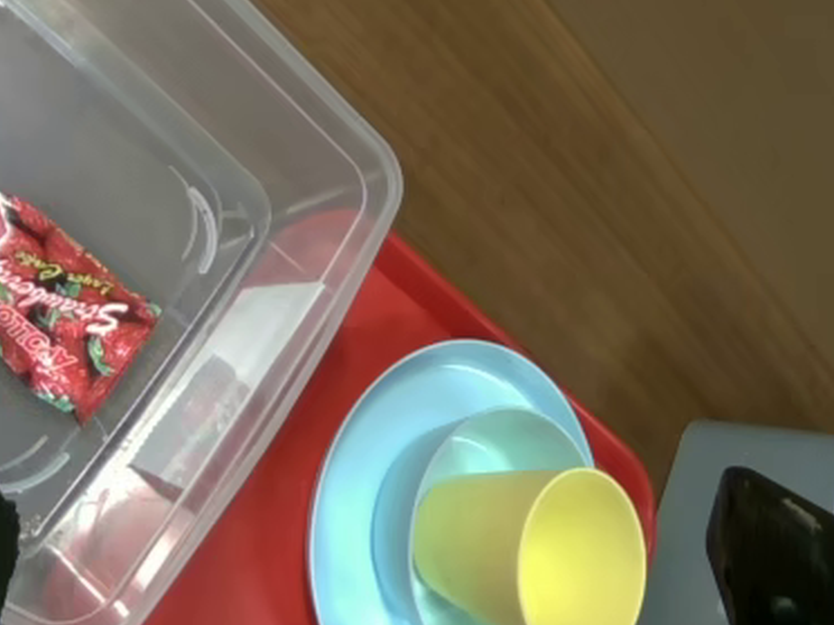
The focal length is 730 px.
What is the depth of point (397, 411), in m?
0.361
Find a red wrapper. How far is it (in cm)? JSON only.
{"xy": [63, 323], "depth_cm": 27.4}
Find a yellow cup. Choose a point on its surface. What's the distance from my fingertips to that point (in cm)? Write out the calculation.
Where the fingertips would meet: pixel (355, 506), depth: about 9.5 cm
Yellow cup: pixel (527, 536), depth: about 27.6 cm
Forward = object depth - fingertip depth = 27.6 - 9.5 = 18.1 cm
Right of the fingertips: about 6.4 cm
Down from the fingertips: about 7.6 cm
Total distance = sqrt(forward^2 + right^2 + down^2) = sqrt(18.1^2 + 6.4^2 + 7.6^2) = 20.6 cm
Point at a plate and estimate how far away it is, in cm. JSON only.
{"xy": [458, 379], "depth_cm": 38.3}
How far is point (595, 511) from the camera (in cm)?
30.9
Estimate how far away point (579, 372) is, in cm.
45.0
